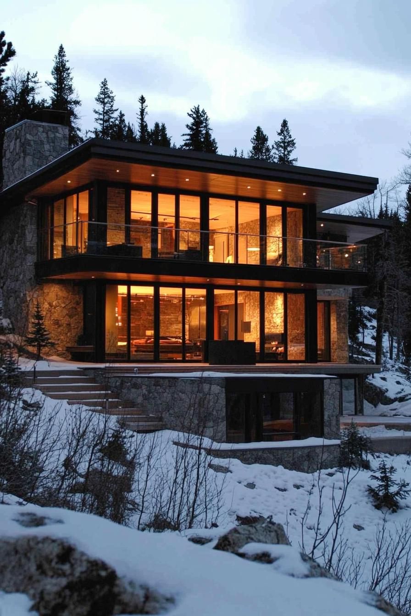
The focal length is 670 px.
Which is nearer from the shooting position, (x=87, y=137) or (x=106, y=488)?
(x=106, y=488)

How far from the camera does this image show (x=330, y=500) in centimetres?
1312

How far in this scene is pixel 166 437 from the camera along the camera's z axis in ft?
48.4

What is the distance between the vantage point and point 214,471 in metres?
12.8

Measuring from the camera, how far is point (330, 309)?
2662 centimetres

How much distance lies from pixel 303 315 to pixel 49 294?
890 centimetres

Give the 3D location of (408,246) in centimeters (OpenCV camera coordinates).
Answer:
(1314, -397, 4325)

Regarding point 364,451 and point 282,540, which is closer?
point 282,540

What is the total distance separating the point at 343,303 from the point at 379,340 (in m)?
7.26

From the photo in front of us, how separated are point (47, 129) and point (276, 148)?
125 feet

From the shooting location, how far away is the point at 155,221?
2180cm

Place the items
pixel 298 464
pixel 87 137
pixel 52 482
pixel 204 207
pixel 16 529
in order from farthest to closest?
pixel 87 137 → pixel 204 207 → pixel 298 464 → pixel 52 482 → pixel 16 529

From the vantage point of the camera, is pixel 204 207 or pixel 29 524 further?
pixel 204 207

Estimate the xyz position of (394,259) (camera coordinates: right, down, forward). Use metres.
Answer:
(10.00, -2.56, 35.22)

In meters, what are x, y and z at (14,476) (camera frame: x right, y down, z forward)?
(-1.89, 1.68, 6.62)

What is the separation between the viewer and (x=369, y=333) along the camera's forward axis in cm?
4644

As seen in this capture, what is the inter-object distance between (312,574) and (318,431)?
44.9 ft

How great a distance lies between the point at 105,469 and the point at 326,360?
1811 centimetres

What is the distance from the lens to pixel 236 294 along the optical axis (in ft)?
75.0

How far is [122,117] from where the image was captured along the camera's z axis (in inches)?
2169

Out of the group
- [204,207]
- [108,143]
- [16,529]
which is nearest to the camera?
[16,529]

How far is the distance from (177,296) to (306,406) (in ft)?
23.3

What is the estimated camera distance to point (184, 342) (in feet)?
71.5
